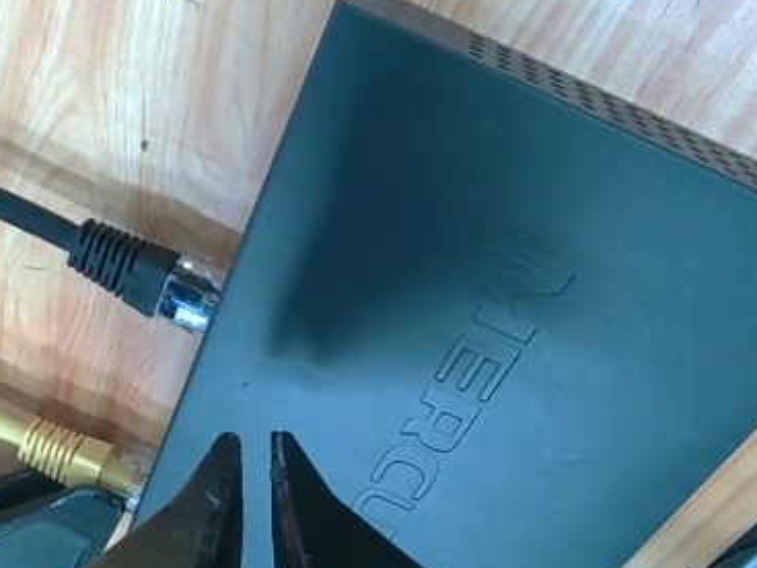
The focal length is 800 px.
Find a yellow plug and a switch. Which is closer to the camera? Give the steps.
Yellow plug: at (79, 455), depth ≈ 20.2 cm
Switch: at (542, 350), depth ≈ 14.3 cm
Compare the depths: 14.3 < 20.2
Answer: switch
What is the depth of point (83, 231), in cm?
16.8
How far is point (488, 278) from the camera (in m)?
0.14
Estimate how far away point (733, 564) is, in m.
0.19
